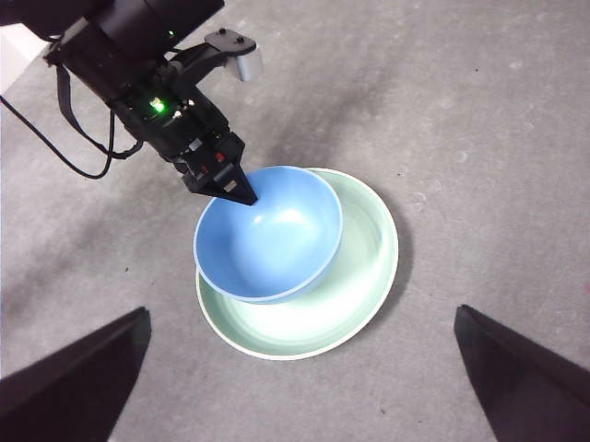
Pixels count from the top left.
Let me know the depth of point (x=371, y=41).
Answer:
around 557 millimeters
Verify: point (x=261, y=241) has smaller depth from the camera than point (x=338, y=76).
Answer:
yes
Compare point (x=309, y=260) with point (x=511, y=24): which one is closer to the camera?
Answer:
point (x=309, y=260)
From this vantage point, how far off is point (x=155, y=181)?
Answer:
around 532 millimeters
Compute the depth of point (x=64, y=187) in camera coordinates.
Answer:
around 576 millimeters
